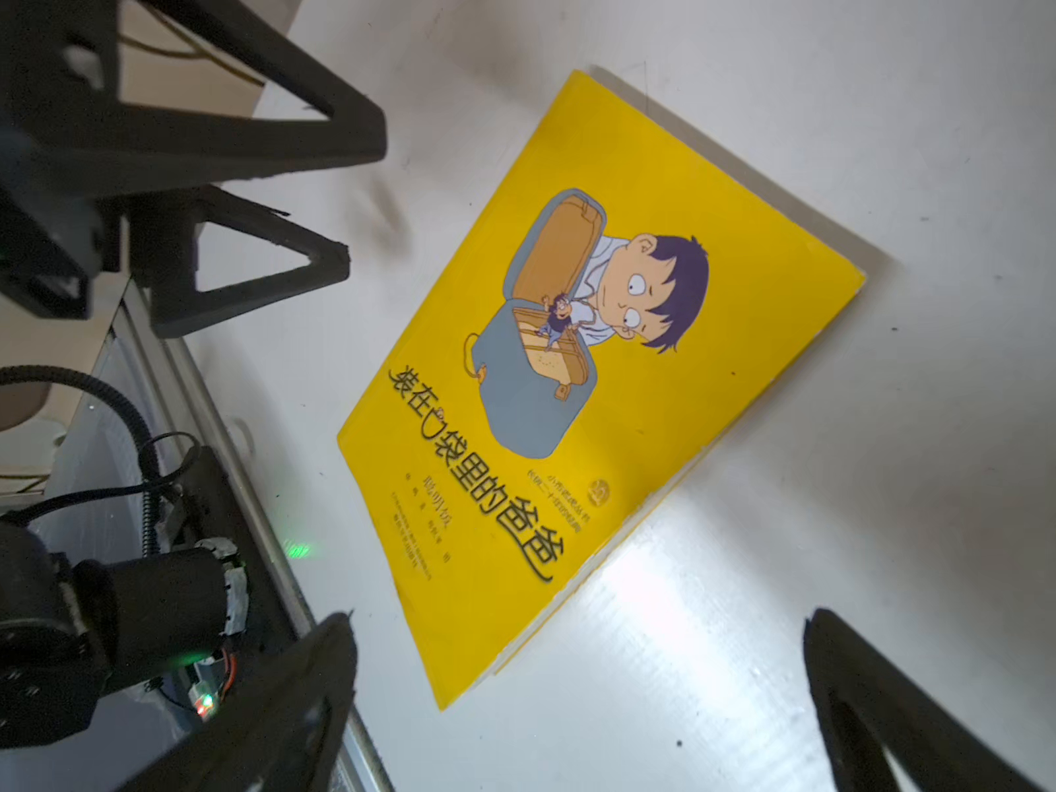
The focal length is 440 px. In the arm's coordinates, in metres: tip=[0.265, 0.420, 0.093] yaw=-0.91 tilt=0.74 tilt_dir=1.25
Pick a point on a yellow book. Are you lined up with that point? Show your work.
Yellow book: pixel (631, 295)
Where the gripper would land if lowered straight down: (669, 561)
Offset right in the picture ≈ -0.010 m
Offset up in the picture ≈ 0.094 m
Picture right, in the arm's axes = (cos(yaw), sin(yaw)) = (cos(-0.91), sin(-0.91)) = (0.614, -0.790)
Picture up, in the arm's axes = (-sin(yaw), cos(yaw)) = (0.790, 0.614)
Move = offset right · picture right + offset up · picture up = -0.010 · (0.614, -0.790) + 0.094 · (0.790, 0.614) = (0.068, 0.066) m
New position = tip + move = (0.265, 0.420) + (0.068, 0.066) = (0.333, 0.486) m
Length of the move = √(0.068² + 0.066²) = 0.095 m
Lined up (within 0.02 m)? 0.095 ≥ 0.02, so no
